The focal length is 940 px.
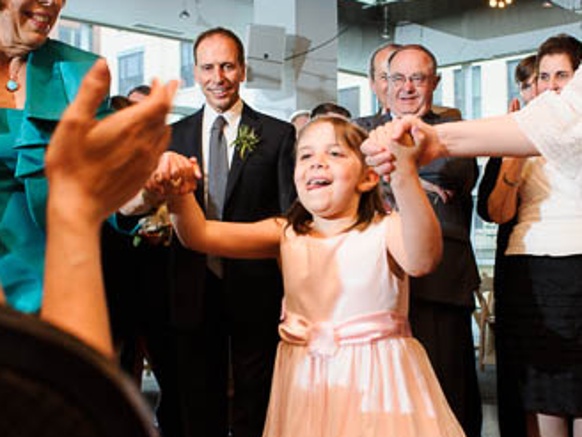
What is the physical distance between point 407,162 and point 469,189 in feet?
6.62

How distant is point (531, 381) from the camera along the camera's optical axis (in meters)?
3.22

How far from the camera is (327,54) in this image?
10415 millimetres

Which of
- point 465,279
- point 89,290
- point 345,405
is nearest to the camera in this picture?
point 89,290

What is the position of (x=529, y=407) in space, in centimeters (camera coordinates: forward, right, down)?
(321, 82, 65)

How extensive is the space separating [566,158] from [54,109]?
0.97 meters

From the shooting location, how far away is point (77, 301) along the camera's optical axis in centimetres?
68

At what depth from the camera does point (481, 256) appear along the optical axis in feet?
35.4

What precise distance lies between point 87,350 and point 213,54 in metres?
3.54

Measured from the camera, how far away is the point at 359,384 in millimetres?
2017

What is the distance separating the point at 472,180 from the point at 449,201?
16 cm

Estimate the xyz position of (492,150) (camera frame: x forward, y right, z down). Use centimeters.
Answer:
(159, 34, -12)

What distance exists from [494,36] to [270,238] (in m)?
9.52

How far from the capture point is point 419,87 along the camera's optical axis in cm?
364

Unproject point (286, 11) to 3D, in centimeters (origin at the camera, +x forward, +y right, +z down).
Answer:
(1019, -4, -224)

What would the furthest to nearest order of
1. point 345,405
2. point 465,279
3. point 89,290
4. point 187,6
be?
1. point 187,6
2. point 465,279
3. point 345,405
4. point 89,290

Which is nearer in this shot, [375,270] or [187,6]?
[375,270]

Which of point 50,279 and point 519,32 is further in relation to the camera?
point 519,32

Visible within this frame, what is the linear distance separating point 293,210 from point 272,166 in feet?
3.79

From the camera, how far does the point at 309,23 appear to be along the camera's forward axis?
10298 millimetres

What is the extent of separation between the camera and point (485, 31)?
1140 cm

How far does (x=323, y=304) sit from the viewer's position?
2.18 metres

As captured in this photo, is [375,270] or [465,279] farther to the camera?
[465,279]
